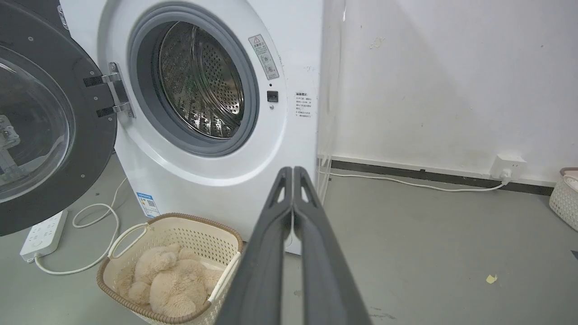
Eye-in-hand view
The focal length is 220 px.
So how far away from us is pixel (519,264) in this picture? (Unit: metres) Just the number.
0.613
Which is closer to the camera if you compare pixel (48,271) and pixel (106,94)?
pixel (106,94)
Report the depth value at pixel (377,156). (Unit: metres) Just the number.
0.992
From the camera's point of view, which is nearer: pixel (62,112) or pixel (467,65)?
pixel (62,112)
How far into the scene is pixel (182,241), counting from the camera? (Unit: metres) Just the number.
0.654
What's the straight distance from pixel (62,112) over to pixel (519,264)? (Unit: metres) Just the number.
1.248
